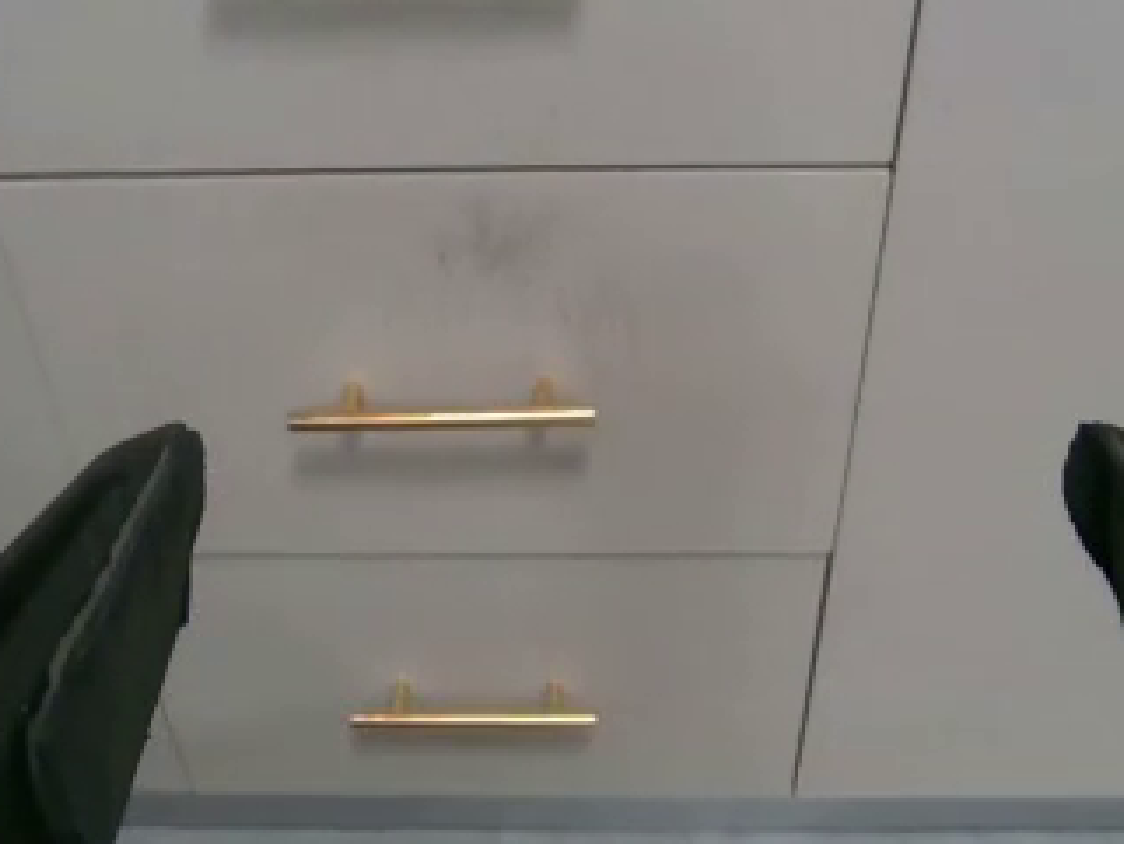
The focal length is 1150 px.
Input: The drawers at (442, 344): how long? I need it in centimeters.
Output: 41 cm.
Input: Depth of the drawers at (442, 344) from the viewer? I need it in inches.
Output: Looks like 22 in.
